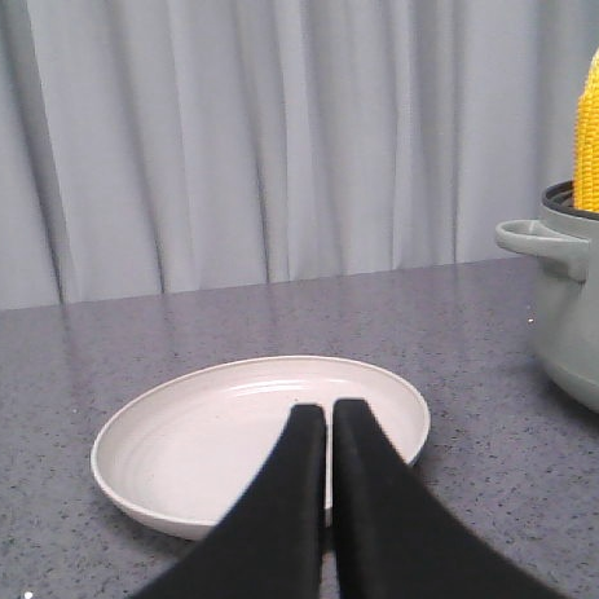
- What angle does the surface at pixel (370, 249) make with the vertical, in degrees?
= 2
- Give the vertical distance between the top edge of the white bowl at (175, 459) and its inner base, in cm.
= 2.0
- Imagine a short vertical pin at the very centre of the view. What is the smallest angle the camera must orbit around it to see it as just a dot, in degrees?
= 73
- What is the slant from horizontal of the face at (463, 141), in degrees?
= 89
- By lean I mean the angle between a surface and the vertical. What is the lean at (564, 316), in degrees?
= 1
